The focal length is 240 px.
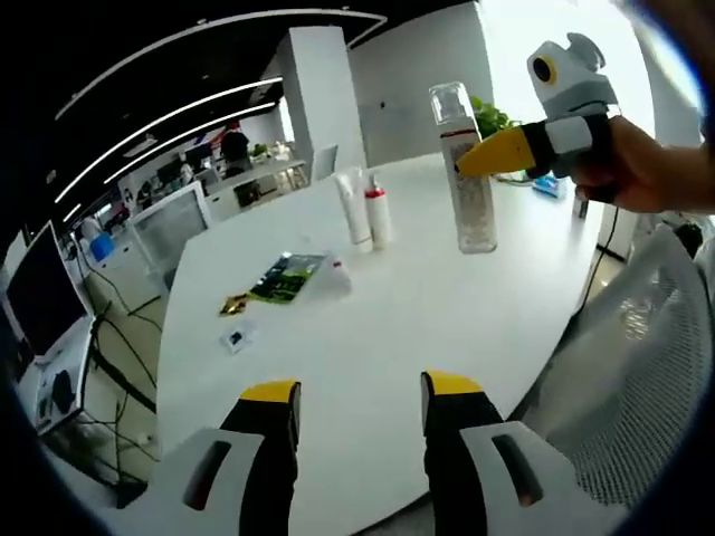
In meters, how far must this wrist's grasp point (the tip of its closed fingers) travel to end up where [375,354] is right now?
0.19

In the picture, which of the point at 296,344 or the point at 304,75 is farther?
the point at 304,75

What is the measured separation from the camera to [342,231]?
0.62 m

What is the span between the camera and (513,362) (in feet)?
0.79

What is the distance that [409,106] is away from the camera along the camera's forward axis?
8.174ft

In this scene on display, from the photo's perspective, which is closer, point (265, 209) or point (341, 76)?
point (265, 209)

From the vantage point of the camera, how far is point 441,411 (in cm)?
7.4

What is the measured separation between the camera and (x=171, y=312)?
1.474ft

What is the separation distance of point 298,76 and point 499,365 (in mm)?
3020

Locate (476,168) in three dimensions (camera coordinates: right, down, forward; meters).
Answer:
(0.067, -0.058, 0.118)

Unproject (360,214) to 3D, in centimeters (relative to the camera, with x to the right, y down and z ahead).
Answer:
(-0.3, -10.3, 45.7)

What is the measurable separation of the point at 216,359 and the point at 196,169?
4951 mm

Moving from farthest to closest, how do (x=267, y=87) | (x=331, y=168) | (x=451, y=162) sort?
(x=267, y=87) → (x=331, y=168) → (x=451, y=162)

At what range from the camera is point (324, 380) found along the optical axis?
0.913ft

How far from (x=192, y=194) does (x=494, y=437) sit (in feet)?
4.10

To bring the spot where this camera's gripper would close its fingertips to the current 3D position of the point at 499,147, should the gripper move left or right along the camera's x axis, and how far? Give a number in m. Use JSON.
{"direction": "right", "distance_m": 0.081}

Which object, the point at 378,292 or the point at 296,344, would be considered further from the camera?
the point at 378,292

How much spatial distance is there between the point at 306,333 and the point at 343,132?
9.486 ft

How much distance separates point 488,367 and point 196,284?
685mm

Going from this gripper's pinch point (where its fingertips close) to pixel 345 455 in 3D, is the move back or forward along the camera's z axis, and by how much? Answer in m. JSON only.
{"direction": "forward", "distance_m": 0.069}

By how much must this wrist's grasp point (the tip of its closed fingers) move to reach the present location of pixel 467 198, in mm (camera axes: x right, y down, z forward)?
(69, -94, 10)

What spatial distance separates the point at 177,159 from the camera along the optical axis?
3642mm

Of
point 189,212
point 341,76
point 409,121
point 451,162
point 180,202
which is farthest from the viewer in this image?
point 409,121

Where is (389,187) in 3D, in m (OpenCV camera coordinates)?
(0.108, -0.319, 0.895)

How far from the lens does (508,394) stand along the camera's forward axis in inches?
8.22

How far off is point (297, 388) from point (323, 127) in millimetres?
2942

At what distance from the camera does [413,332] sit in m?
0.32
